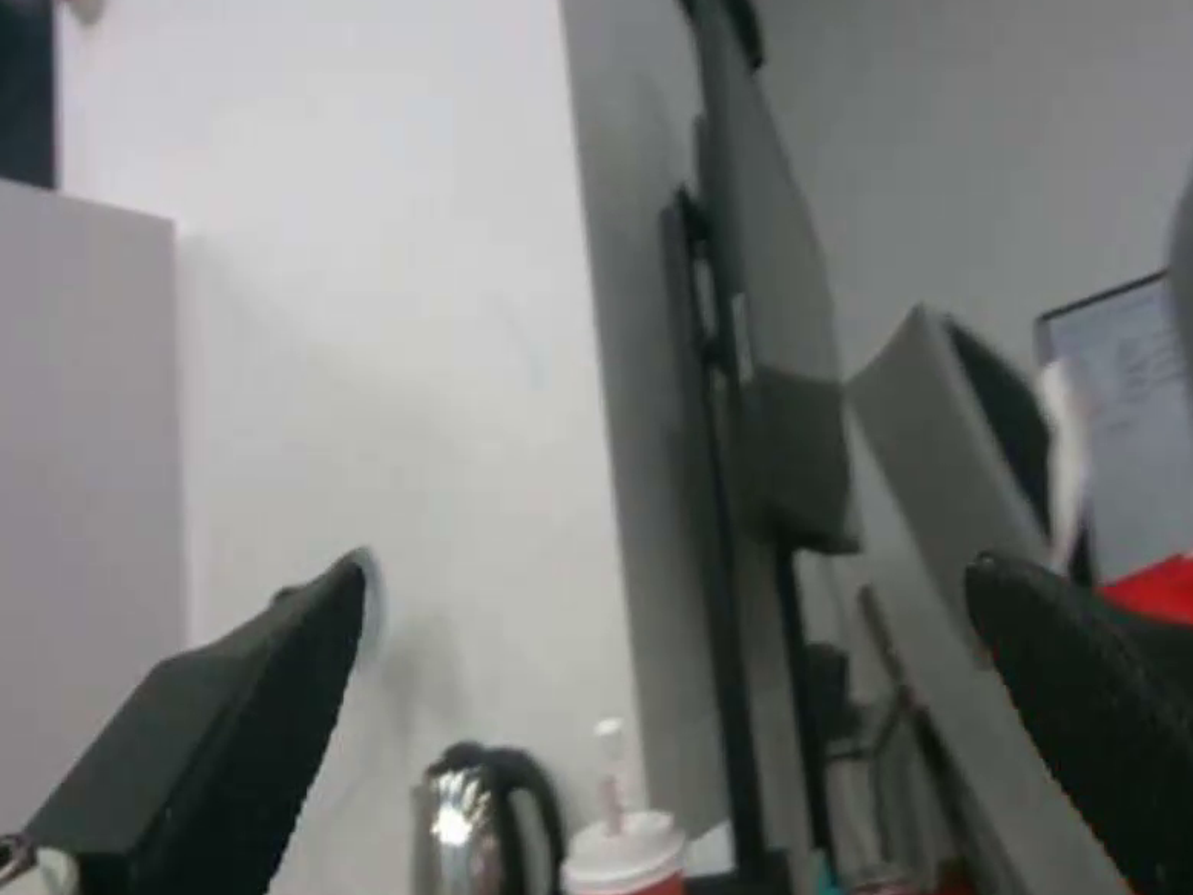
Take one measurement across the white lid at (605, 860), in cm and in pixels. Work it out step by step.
True size ≈ 8.5 cm
Opposite edges: (562, 875), (681, 835)
Apparent size = √((681 − 562)² + (875 − 835)²) = 126 px
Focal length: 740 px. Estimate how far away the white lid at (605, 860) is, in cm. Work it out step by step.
Distance = focal length × true size / apparent size = 740 × 8.5 / 126 = 49.9 cm
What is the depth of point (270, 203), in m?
1.347
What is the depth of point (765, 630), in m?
1.460
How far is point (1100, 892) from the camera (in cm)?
281.2
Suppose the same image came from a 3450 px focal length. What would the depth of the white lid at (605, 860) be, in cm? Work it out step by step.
Distance = focal length × true size / apparent size = 3450 × 8.5 / 126 = 232.7 cm
